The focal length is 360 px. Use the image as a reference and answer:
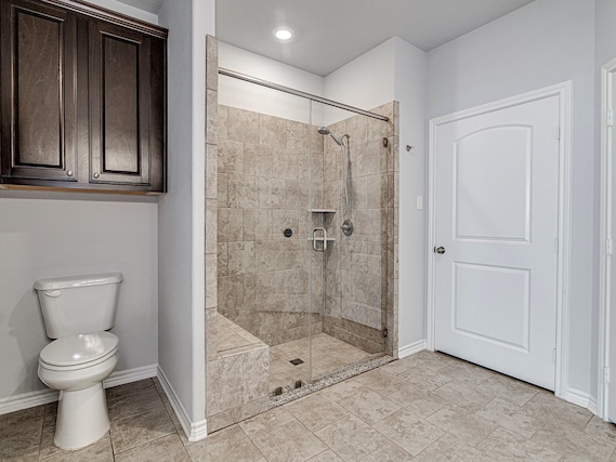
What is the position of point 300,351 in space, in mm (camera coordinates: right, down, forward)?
(-59, 958, 2848)

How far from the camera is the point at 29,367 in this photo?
2.22 metres

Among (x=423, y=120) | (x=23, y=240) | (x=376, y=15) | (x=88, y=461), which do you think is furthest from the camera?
(x=423, y=120)

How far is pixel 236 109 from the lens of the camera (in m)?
2.56

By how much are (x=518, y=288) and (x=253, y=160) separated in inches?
84.6

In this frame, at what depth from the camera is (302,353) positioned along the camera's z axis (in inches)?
111

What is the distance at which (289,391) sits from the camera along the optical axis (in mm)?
2378

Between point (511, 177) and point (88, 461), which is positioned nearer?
point (88, 461)

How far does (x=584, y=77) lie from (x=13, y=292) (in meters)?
3.71

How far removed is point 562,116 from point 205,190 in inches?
89.6

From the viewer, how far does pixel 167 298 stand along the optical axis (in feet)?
7.77

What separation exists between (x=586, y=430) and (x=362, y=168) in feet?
7.38

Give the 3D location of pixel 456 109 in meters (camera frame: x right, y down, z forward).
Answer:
(1.21, -0.98, 2.87)

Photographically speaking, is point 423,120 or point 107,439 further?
point 423,120

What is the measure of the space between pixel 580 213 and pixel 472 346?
1259mm

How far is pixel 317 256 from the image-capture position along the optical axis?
2968 millimetres

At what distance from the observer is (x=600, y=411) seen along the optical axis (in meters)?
2.05

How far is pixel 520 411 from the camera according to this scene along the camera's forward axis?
2138mm

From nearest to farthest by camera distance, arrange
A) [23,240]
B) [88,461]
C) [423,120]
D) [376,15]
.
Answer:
[88,461]
[23,240]
[376,15]
[423,120]

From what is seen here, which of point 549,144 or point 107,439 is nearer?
point 107,439

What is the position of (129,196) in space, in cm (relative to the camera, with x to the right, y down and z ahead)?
(-124, -24, 251)

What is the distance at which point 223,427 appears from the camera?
6.53ft

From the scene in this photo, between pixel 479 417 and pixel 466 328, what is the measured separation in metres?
0.86
